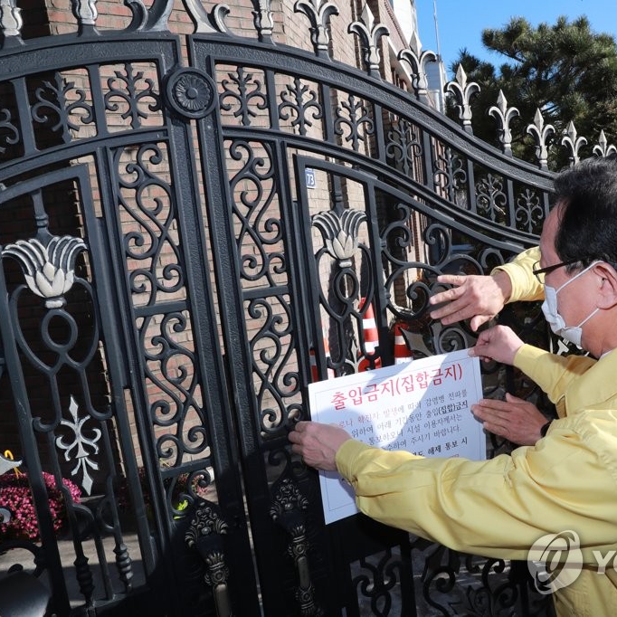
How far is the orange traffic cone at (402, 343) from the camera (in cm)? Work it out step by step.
Opposite edges: (396, 323), (403, 362)
True size ~ 30.8 cm
Size in pixels = sqrt((403 - 396)**2 + (362 - 323)**2) = 40 px
Focal length ~ 620 px
Distance = focal length * true size / size in pixels = 620 * 30.8 / 40 = 477.4 cm
